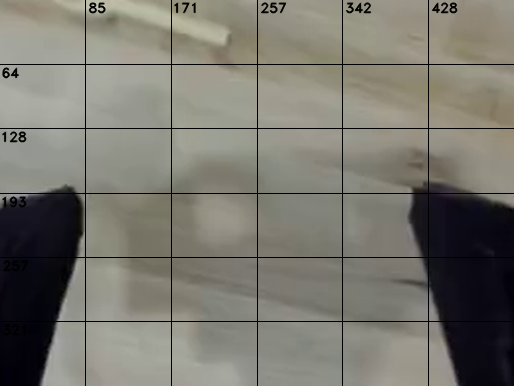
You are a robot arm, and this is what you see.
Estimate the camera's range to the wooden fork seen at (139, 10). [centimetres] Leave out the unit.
44.7
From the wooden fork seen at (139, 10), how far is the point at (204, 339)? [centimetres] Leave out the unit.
21.0
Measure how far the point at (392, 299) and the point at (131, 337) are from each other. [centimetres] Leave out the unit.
16.9
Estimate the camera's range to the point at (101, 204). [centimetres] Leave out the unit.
44.8
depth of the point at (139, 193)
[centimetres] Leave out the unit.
45.2
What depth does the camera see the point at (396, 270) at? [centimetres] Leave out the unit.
47.8
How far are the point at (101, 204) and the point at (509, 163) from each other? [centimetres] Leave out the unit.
27.1
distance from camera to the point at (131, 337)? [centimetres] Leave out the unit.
45.0
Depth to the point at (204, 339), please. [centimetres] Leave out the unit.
45.8
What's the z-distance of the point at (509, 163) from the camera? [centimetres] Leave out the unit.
49.1
